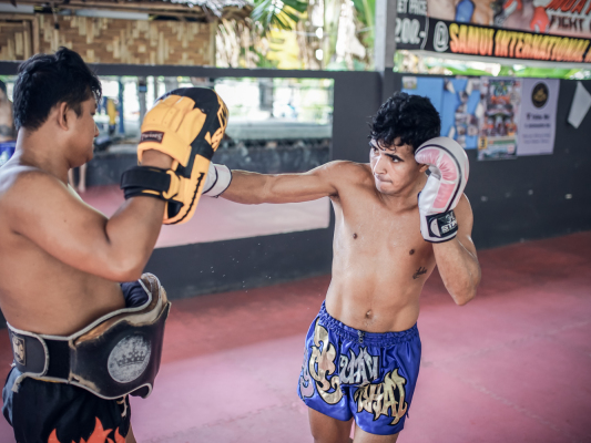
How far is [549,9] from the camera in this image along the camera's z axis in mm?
6034

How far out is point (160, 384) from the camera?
3.13m

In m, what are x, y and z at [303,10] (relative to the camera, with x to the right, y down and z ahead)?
(0.10, -2.78, 6.99)

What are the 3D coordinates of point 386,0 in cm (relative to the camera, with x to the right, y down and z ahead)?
(81, -198, 477)

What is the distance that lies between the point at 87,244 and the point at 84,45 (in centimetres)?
855

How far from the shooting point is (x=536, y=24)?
19.7 ft

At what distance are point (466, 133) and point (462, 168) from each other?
439cm

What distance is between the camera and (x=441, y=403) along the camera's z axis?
9.95ft

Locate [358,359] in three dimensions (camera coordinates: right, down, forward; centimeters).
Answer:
(23, 51, 196)

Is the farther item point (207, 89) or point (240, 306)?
point (240, 306)

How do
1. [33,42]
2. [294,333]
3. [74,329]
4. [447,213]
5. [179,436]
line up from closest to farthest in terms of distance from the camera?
[74,329], [447,213], [179,436], [294,333], [33,42]

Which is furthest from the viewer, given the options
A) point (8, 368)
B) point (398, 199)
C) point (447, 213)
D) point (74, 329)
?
point (8, 368)

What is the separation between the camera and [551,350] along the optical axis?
3.73 m

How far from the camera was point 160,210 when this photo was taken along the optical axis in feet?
4.15

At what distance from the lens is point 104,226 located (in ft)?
3.95

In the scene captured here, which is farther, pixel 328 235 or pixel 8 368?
pixel 328 235

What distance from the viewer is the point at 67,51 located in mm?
1357

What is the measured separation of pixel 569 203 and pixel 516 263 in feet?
5.94

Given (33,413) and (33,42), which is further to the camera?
(33,42)

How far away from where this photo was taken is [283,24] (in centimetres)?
734

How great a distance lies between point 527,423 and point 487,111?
154 inches

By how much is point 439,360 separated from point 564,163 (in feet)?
14.5

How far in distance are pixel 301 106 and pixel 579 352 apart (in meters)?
9.12
